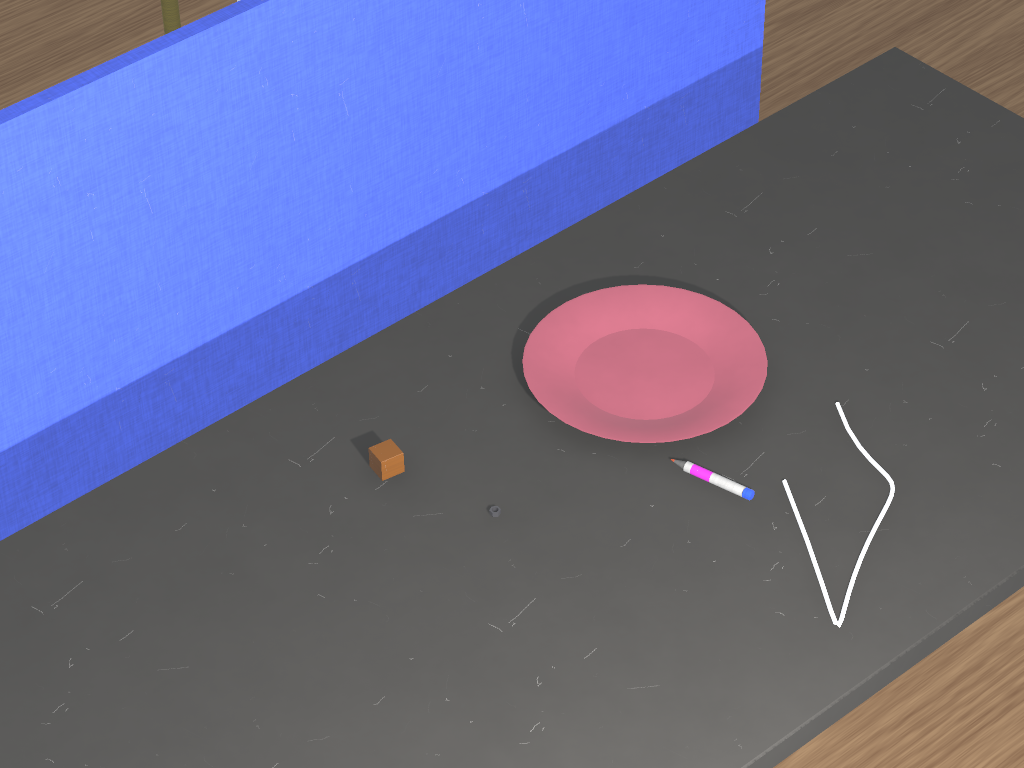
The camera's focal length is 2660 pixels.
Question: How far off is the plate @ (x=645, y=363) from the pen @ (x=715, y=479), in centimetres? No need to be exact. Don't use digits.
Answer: nineteen centimetres

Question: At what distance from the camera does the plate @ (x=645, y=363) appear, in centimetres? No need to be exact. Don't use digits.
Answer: two hundred sixty-six centimetres

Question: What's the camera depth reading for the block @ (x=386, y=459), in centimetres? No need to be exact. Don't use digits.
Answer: two hundred fifty-three centimetres

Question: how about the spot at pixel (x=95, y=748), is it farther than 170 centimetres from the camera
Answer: yep

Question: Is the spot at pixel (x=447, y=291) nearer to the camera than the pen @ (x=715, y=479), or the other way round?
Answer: the pen @ (x=715, y=479)

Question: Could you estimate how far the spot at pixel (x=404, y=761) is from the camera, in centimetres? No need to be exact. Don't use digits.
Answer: two hundred twenty-seven centimetres

